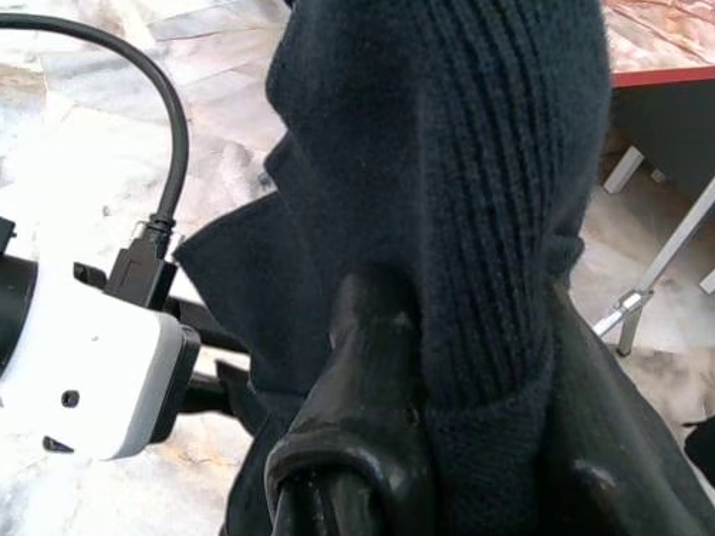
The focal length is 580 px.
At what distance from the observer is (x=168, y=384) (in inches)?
7.52

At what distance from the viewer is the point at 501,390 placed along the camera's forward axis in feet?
0.191

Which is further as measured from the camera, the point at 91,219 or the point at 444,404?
the point at 91,219

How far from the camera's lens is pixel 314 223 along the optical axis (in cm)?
11.2

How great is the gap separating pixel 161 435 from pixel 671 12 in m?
0.730

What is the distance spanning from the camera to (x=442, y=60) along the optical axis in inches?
2.27

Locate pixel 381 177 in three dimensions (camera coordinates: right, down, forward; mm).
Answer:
(4, -14, 86)

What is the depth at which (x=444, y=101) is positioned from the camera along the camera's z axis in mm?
58

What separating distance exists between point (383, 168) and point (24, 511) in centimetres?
95.1

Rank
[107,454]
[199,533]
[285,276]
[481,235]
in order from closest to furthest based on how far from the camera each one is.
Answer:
[481,235]
[285,276]
[107,454]
[199,533]

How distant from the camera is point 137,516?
0.851 meters

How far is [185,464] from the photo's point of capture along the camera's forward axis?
91.2cm

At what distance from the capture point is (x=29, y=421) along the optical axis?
0.640 feet

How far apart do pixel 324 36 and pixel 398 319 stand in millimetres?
38

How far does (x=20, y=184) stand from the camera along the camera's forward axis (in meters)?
1.139

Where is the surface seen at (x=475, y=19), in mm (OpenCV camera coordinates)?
(12, -25, 56)

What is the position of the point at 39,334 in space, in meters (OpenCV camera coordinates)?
(-0.110, 0.023, 0.203)

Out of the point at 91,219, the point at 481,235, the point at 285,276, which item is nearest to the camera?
the point at 481,235

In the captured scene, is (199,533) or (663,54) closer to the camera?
(663,54)

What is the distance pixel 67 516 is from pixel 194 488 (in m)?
0.173

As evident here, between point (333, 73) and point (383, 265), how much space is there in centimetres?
3.2

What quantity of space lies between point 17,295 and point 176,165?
0.075 m

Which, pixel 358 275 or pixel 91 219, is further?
pixel 91 219
